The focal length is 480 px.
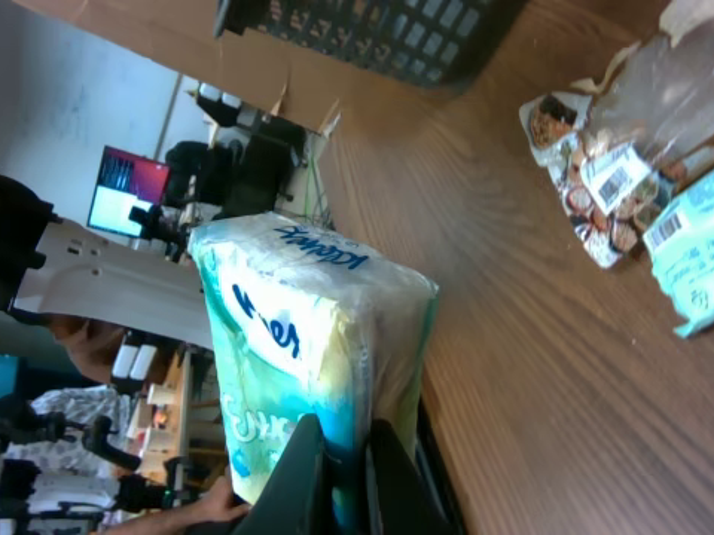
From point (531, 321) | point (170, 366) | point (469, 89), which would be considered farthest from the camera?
point (170, 366)

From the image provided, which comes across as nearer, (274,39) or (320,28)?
(320,28)

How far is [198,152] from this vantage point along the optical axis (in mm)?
3808

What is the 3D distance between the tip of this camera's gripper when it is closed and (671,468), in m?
0.261

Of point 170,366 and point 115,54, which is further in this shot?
point 115,54

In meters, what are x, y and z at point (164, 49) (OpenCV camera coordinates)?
(-0.328, -0.371, 0.818)

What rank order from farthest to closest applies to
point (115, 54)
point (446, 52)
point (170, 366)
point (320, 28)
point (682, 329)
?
1. point (115, 54)
2. point (170, 366)
3. point (446, 52)
4. point (320, 28)
5. point (682, 329)

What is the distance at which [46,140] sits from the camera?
3906mm

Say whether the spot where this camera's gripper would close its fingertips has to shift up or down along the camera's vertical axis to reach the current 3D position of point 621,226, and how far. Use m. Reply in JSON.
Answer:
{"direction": "up", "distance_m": 0.061}

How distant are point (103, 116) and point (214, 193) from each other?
3.752 feet

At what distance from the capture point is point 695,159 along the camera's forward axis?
0.922 feet

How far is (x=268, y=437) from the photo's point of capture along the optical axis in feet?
0.331

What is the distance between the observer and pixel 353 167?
0.821 m

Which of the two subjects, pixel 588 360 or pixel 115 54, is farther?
pixel 115 54

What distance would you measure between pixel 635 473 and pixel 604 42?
332 millimetres

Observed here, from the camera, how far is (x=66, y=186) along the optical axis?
4070 mm

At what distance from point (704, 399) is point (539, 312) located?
0.441ft

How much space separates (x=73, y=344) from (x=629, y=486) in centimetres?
184.7

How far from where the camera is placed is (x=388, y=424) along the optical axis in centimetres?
8.7

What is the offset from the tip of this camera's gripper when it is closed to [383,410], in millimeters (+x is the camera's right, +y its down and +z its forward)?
(4, -9, -10)

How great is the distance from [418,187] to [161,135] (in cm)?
398.4

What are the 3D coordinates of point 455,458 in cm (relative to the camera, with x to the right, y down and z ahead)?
(8.7, 16.8, 42.3)

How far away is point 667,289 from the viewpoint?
11.11 inches

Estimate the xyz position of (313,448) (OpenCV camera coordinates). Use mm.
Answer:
(-7, 29, 79)

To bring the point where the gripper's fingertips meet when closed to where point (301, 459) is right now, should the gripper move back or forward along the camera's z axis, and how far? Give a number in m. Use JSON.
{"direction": "back", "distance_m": 0.021}

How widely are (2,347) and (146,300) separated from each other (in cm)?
402.8

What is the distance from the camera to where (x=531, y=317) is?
0.390m
